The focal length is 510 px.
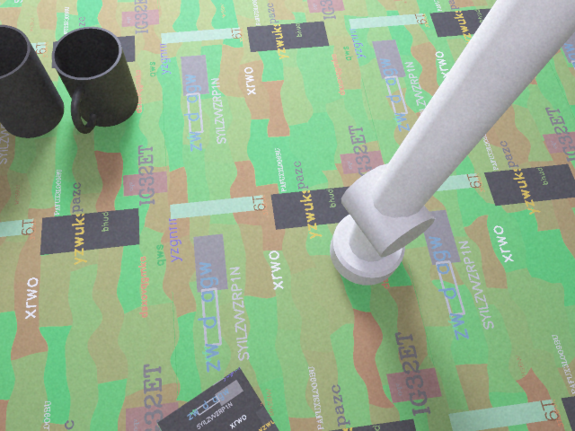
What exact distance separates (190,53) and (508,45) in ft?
1.622

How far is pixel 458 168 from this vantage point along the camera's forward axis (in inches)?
25.35

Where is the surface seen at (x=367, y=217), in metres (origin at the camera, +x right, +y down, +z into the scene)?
(0.072, 0.002, 0.466)

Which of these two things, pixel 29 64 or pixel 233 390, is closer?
pixel 233 390

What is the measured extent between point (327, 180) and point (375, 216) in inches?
6.92

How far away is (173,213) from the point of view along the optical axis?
1.960ft

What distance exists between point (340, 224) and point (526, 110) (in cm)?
32.2

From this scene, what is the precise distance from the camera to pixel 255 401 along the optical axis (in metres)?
0.490

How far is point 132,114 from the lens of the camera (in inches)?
25.64

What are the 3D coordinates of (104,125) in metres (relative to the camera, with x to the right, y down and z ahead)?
(-0.231, -0.114, 0.638)

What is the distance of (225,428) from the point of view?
0.479 m

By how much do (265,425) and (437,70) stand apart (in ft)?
1.670

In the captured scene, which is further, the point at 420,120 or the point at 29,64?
the point at 29,64

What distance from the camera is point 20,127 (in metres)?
0.609

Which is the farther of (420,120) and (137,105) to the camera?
(137,105)

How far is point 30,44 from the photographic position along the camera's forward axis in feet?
1.815

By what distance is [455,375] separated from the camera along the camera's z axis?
0.538 meters
